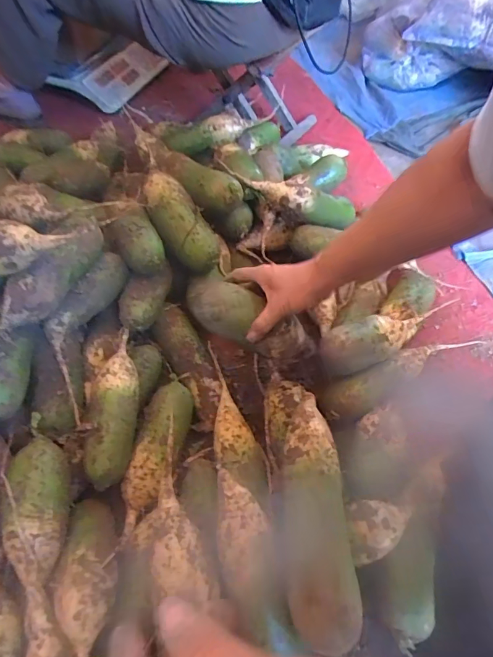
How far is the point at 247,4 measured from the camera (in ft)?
2.27

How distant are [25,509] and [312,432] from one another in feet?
1.03

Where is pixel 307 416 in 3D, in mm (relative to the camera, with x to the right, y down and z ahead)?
(74, 105, 530)

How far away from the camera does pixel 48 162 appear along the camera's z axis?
82.9 centimetres

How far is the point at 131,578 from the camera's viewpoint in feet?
1.55

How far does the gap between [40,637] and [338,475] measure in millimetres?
319

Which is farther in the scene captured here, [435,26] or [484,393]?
[435,26]

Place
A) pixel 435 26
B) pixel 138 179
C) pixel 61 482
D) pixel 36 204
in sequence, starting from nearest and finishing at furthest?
pixel 61 482 → pixel 36 204 → pixel 138 179 → pixel 435 26

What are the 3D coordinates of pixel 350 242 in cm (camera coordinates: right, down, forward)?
(10.7, -8.9, 44.0)

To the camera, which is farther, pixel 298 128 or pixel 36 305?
pixel 298 128

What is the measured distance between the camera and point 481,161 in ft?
0.90

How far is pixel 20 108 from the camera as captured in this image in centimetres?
100.2

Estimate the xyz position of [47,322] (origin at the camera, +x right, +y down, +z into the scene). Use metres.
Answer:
(-0.255, -0.009, 0.568)

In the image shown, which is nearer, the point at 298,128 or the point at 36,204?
the point at 36,204

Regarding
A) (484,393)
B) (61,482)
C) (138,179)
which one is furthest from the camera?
(138,179)

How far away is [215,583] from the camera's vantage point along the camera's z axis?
443 mm

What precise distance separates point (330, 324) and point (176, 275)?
26.0 centimetres

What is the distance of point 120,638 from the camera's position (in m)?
0.45

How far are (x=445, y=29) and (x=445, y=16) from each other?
2.7cm

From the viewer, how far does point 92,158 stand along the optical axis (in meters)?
0.85

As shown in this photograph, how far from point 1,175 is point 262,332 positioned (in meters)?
0.69

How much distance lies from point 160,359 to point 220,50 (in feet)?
1.87

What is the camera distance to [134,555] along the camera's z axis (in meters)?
0.48
